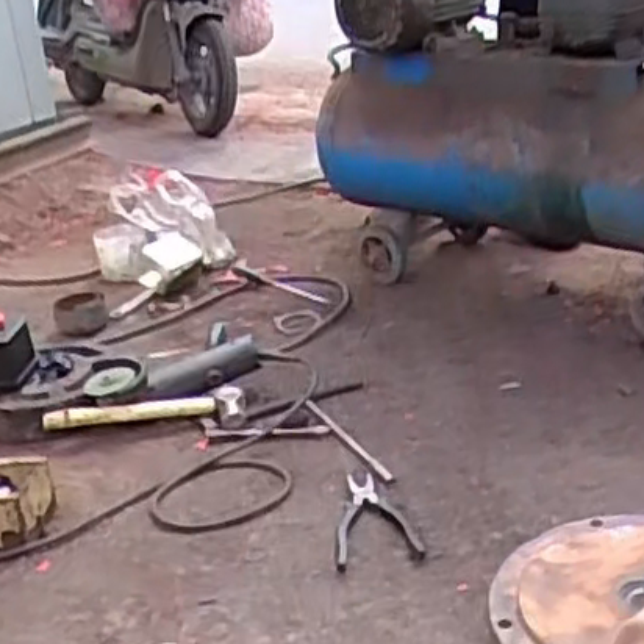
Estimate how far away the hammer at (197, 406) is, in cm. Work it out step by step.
Edge pixels: (45, 413), (244, 408)
True size across the view ≈ 30.2 cm
Size in pixels = √((244 - 45)² + (413 - 408)²) = 199 px
Focal length ≈ 1030 px
Distance = focal length · true size / size in pixels = 1030 · 30.2 / 199 = 156.3 cm
